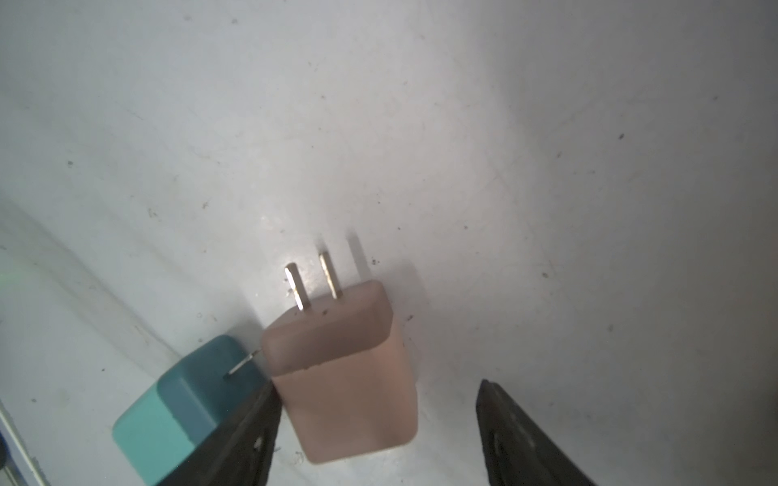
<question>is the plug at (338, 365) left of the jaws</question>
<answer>Yes</answer>
